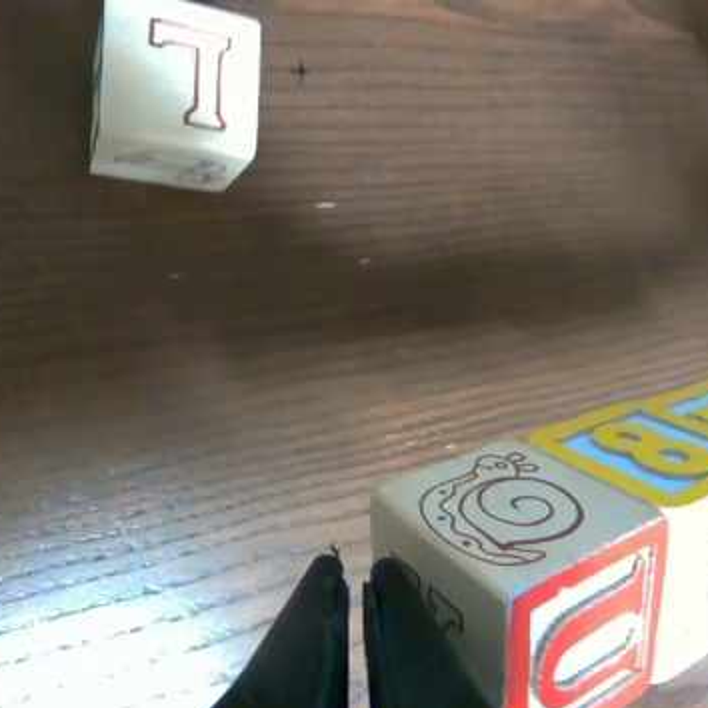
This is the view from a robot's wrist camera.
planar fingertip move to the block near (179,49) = left: 0.03 m, up: 0.07 m
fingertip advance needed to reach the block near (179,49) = 0.07 m
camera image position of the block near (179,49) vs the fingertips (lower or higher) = higher
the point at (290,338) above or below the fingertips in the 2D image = above
